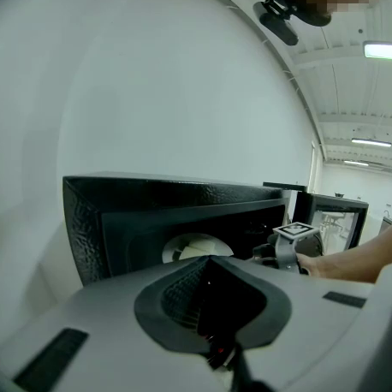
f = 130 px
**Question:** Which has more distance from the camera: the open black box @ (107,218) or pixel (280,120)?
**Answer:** pixel (280,120)

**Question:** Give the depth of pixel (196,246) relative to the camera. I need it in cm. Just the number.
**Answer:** 27

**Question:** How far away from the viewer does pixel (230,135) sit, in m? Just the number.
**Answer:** 0.81

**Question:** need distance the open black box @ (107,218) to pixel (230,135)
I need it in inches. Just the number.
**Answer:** 35

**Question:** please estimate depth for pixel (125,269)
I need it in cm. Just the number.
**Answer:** 10

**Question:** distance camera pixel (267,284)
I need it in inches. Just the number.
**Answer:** 2

